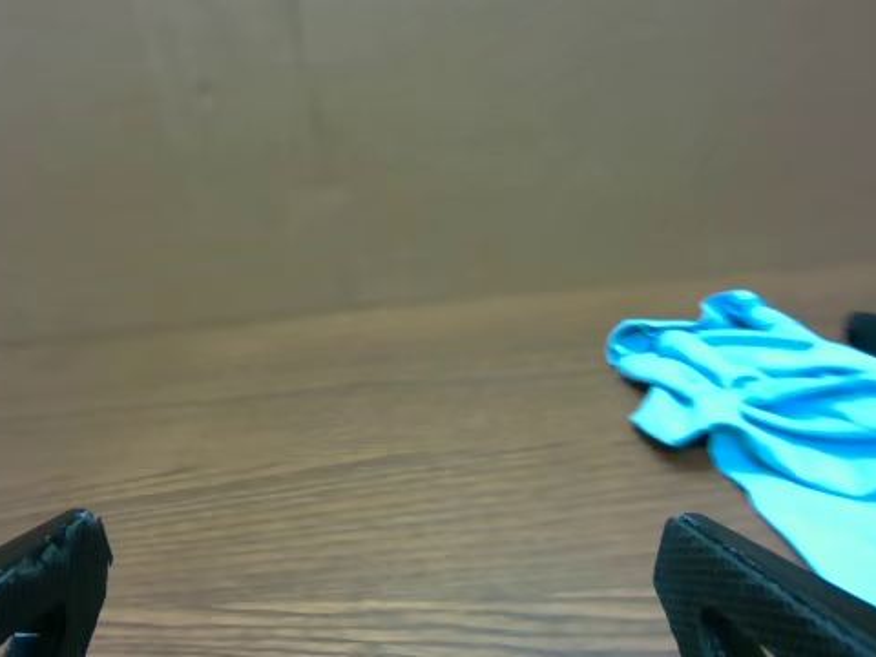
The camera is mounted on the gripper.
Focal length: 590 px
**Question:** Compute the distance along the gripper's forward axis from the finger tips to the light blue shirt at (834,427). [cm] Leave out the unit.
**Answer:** 20.3

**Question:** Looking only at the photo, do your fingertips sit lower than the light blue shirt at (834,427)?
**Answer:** yes

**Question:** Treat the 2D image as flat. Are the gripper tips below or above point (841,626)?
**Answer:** above

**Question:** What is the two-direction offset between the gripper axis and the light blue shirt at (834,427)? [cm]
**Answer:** right 25.0, down 11.5

